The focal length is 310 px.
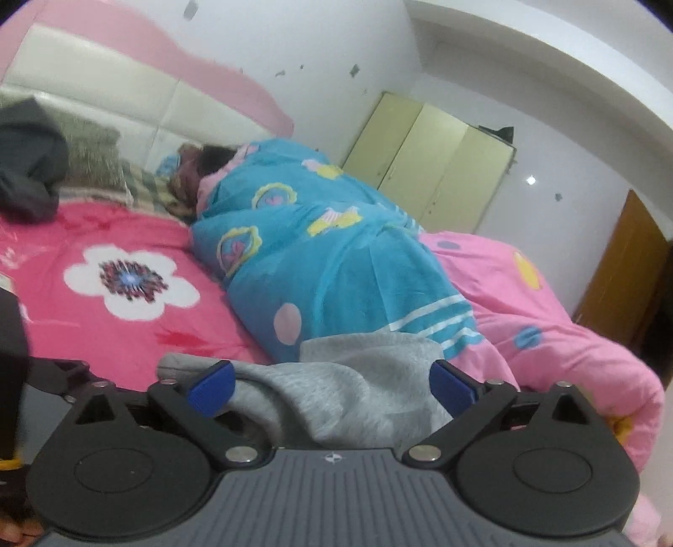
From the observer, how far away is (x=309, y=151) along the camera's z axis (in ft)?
3.195

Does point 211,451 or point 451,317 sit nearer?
point 211,451

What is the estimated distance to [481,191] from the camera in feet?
6.137

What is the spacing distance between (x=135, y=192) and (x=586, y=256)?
2747 millimetres

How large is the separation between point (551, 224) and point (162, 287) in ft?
8.280

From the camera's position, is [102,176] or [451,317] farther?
[102,176]

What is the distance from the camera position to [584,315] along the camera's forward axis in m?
1.654

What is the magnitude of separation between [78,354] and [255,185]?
23.93 inches

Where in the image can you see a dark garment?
[30,177]

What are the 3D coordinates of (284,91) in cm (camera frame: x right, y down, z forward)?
(-26.1, -103.3, 140.4)

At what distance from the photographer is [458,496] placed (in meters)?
0.046

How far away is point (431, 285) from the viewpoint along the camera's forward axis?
358mm

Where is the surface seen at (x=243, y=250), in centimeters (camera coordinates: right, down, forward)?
(-17.2, -7.2, 57.6)

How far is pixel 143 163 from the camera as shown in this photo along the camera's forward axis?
911 mm

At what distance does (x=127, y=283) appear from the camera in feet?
1.475

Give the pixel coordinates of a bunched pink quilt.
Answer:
[547, 316]

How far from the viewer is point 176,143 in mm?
988

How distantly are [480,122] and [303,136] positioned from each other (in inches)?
60.48
